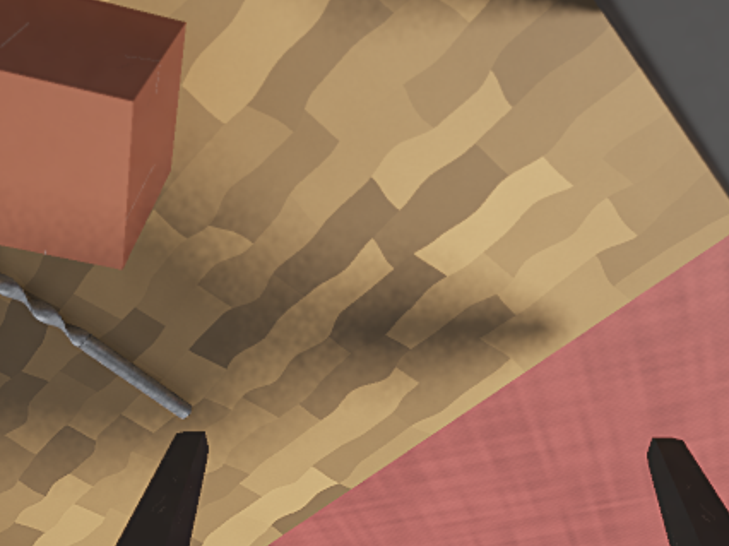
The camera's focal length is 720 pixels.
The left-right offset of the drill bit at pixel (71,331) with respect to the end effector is 7.0 centimeters left.
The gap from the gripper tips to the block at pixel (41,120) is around 7.7 centimeters.
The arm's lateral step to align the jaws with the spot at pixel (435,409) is 0.4 centimeters right.
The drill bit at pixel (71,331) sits 14.2 centimeters from the camera.
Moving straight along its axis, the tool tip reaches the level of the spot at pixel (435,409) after 2.7 centimeters.
